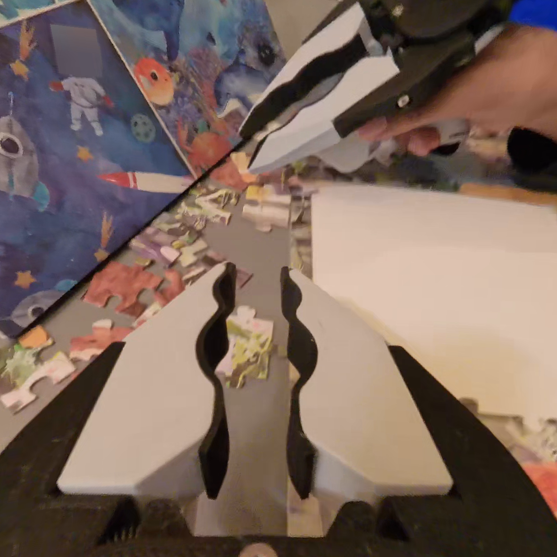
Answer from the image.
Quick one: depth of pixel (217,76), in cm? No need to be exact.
29 centimeters
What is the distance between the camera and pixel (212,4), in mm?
283 millimeters
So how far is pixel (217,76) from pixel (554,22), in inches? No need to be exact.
14 inches
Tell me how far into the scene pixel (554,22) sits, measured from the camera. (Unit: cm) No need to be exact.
41 centimeters
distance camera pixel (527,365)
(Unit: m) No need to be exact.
0.21 meters
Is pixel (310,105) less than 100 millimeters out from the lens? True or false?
False
